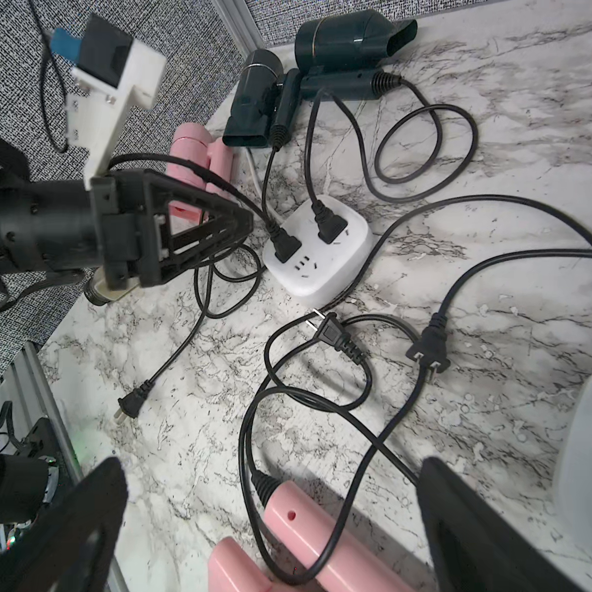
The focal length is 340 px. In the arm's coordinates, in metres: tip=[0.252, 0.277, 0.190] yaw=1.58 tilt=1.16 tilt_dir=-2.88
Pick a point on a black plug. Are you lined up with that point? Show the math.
Black plug: pixel (427, 352)
Going straight down, the gripper lands at: (411, 524)
Error right in the picture ≈ 0.038 m
Error up in the picture ≈ 0.097 m
Picture right, in the arm's axes = (cos(yaw), sin(yaw)) = (cos(1.58), sin(1.58)) = (-0.009, 1.000)
Picture up, in the arm's axes = (-sin(yaw), cos(yaw)) = (-1.000, -0.009)
Move = error right × picture right + error up × picture up = 0.038 × (-0.009, 1.000) + 0.097 × (-1.000, -0.009) = (-0.097, 0.037) m
New position = tip + move = (0.252, 0.277) + (-0.097, 0.037) = (0.155, 0.314) m
Distance to move = √((-0.097)² + 0.037²) = 0.104 m
Lined up (within 0.02 m)? 0.104 ≥ 0.02, so no
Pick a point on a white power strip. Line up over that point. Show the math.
White power strip: pixel (320, 269)
Going straight down, the gripper lands at: (411, 524)
Error right in the picture ≈ -0.032 m
Error up in the picture ≈ 0.187 m
Picture right, in the arm's axes = (cos(yaw), sin(yaw)) = (cos(1.58), sin(1.58)) = (-0.009, 1.000)
Picture up, in the arm's axes = (-sin(yaw), cos(yaw)) = (-1.000, -0.009)
Move = error right × picture right + error up × picture up = -0.032 × (-0.009, 1.000) + 0.187 × (-1.000, -0.009) = (-0.187, -0.034) m
New position = tip + move = (0.252, 0.277) + (-0.187, -0.034) = (0.065, 0.243) m
Distance to move = √((-0.187)² + (-0.034)²) = 0.190 m
Lined up before the move (within 0.02 m)? 0.190 ≥ 0.02, so no
